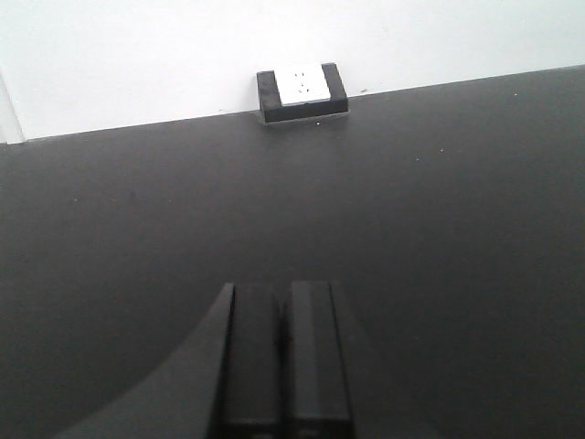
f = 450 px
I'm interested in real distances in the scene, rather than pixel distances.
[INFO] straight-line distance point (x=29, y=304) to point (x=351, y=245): 0.295 metres
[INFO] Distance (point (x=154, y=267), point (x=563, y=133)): 0.565 metres
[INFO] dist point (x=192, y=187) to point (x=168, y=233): 0.112 metres
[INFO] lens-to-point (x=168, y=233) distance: 0.483 metres
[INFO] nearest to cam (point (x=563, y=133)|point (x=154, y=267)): point (x=154, y=267)
